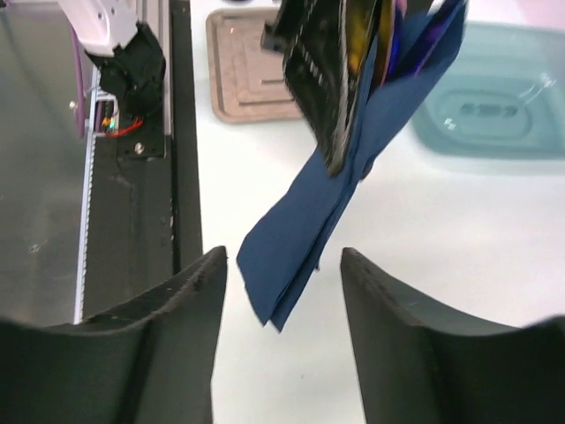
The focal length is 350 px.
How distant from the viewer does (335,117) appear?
0.588 feet

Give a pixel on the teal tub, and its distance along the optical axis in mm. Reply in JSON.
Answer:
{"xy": [493, 115], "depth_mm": 620}

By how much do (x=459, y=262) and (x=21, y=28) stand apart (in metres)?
0.846

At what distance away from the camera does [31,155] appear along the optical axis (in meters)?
0.527

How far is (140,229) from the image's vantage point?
1.632 ft

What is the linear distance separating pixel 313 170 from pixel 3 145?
0.562m

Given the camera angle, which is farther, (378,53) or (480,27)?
(480,27)

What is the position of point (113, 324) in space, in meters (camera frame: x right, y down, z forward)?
(-0.035, 0.022, 0.069)

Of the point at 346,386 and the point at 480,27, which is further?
the point at 480,27

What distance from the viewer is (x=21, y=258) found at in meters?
0.470

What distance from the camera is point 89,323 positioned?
0.235 feet

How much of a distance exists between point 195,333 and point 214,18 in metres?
0.692

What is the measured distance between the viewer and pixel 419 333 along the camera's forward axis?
63mm

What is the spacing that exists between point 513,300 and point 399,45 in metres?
0.491

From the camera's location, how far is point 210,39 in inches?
24.81

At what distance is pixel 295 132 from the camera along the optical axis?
0.579 meters

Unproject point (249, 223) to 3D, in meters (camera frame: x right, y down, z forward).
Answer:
(-0.055, 0.013, 0.516)

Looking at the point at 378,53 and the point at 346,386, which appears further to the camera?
the point at 346,386
